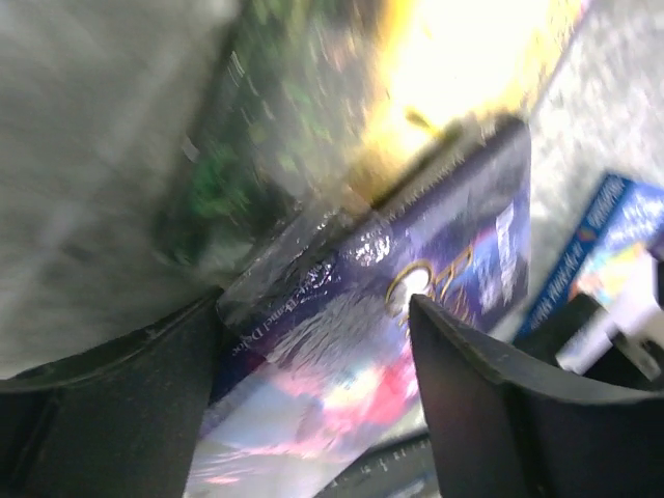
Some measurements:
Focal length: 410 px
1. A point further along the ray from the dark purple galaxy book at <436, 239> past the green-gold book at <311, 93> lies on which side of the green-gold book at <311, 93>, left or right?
left
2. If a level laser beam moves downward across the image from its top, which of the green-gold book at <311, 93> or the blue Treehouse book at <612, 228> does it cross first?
the green-gold book
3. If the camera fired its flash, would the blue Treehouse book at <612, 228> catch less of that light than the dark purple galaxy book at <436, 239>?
yes
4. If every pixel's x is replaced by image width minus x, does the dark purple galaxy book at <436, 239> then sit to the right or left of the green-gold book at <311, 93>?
left
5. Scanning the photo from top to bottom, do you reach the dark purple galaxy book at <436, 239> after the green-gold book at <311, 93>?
yes
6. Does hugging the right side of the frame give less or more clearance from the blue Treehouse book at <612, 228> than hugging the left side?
less
